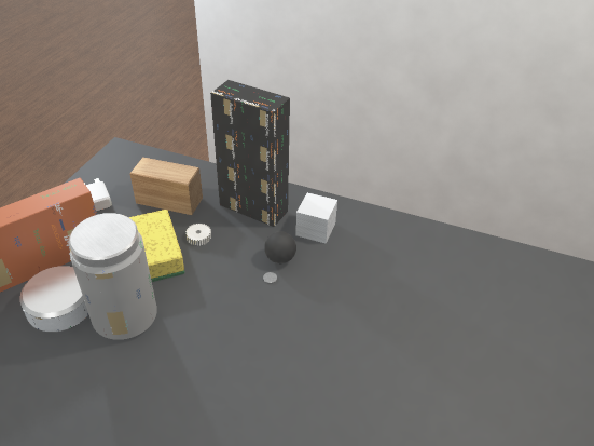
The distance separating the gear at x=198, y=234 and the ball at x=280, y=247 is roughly 0.128 m.
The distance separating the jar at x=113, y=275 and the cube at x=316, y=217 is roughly 0.295 m.
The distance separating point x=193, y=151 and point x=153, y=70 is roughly 0.694 m.
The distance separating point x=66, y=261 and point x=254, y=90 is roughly 0.343 m.
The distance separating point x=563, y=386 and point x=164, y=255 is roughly 0.489 m.
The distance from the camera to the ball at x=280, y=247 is 0.771 m.
